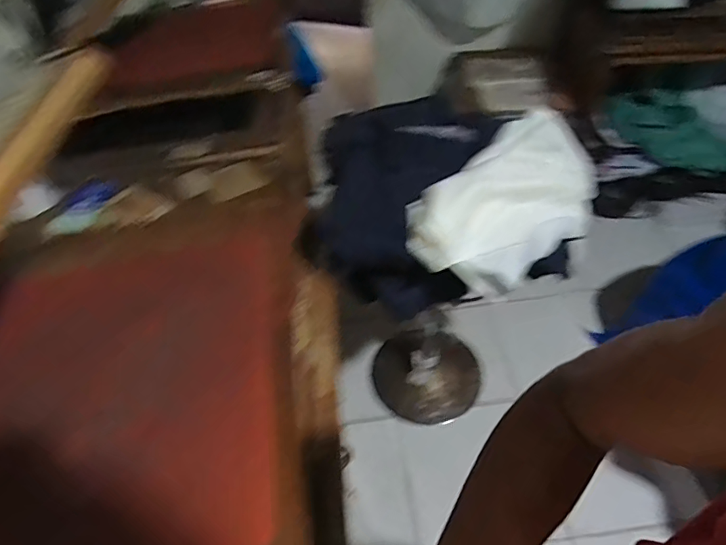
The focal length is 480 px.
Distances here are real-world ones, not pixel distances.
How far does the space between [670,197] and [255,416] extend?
2.187m

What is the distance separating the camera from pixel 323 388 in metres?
0.750

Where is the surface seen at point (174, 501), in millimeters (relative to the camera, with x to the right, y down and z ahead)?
(-164, 200, 420)

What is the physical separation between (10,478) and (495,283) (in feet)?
2.210

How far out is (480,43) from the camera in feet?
8.440

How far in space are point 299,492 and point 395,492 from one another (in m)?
1.079

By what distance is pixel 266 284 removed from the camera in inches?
23.45

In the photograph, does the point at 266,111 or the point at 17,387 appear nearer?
the point at 17,387

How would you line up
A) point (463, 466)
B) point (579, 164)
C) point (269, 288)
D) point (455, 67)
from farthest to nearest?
point (455, 67) → point (463, 466) → point (579, 164) → point (269, 288)

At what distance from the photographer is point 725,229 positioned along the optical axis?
2.023 meters

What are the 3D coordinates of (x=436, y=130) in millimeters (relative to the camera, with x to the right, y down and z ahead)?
(153, -295, 1002)

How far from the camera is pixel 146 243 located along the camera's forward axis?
654 mm

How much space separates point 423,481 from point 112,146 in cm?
127.2

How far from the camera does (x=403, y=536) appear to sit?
1.328 metres

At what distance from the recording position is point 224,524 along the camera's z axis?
406 millimetres

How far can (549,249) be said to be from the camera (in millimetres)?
912

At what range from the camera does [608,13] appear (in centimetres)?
169.8

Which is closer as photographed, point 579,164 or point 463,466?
point 579,164

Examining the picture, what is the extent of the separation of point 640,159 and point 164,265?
6.640ft

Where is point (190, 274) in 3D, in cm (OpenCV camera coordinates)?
(-21.4, 0.2, 59.7)

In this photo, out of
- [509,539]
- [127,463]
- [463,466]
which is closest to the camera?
[509,539]

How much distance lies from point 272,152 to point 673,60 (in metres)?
1.408

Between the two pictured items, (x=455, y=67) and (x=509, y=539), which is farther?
(x=455, y=67)
